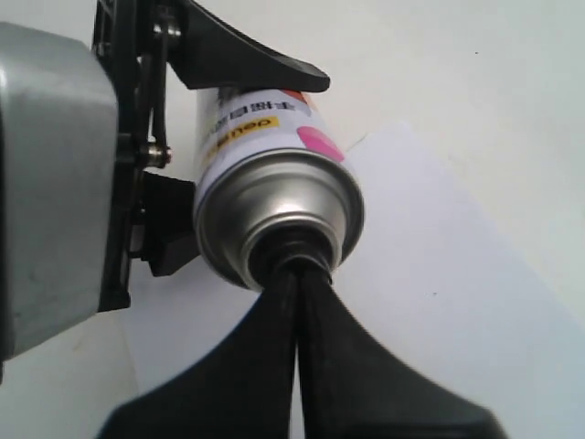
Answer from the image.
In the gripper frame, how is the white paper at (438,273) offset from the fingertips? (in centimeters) 8.2cm to the right, 5.3cm down and 12.2cm forward.
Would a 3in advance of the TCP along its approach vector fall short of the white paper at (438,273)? Yep.
